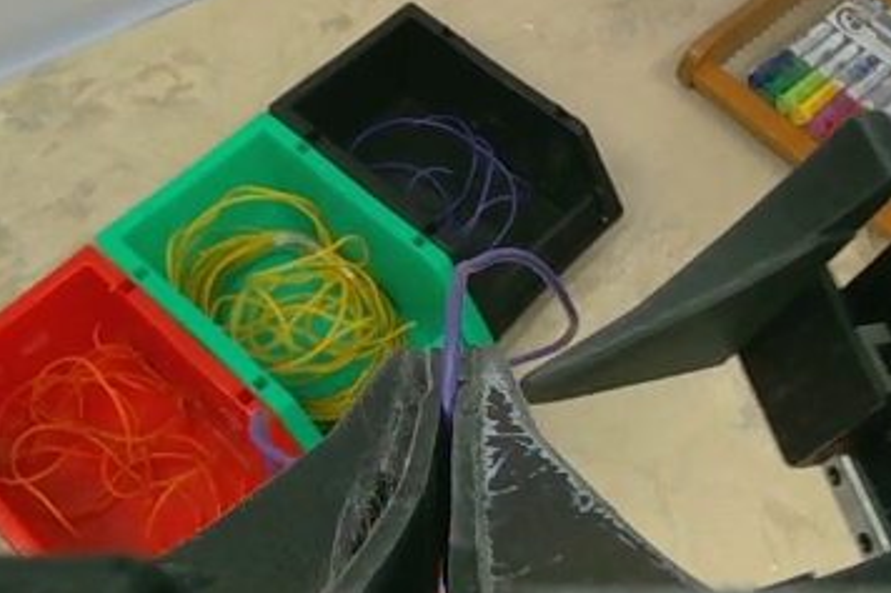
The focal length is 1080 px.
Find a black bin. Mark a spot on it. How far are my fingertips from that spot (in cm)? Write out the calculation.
Where the fingertips would meet: pixel (452, 370), depth ≈ 14.8 cm
Black bin: pixel (379, 108), depth ≈ 69.0 cm
Forward = object depth - fingertip depth = 69.0 - 14.8 = 54.2 cm
Right of the fingertips ≈ -7.5 cm
Down from the fingertips ≈ -7.5 cm
Straight-line distance = sqrt(forward^2 + right^2 + down^2) = sqrt(54.2^2 + (-7.5)^2 + (-7.5)^2) = 55.2 cm
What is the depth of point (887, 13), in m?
0.77
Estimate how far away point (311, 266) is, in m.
0.63
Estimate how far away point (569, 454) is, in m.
0.60
